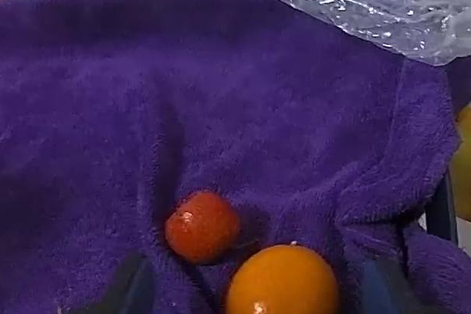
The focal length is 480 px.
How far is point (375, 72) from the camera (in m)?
0.193
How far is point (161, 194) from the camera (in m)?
0.171
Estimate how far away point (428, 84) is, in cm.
16.4
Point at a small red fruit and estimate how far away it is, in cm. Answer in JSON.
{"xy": [204, 225], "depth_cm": 14.4}
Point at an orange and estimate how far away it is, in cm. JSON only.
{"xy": [281, 302], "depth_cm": 11.7}
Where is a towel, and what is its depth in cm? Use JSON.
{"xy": [71, 114], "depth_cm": 21.8}
